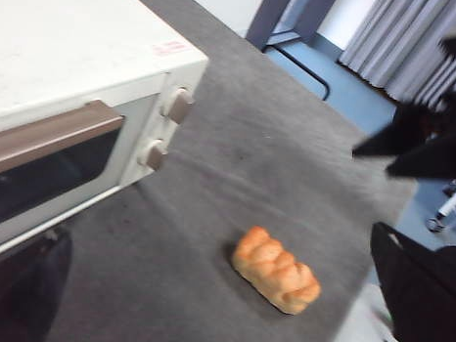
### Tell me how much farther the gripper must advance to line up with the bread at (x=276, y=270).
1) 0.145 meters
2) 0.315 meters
2

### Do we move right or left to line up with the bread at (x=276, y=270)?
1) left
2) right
2

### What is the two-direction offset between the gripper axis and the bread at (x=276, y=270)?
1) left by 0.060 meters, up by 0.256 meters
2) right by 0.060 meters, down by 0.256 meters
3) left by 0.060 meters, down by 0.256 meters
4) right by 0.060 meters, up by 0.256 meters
2

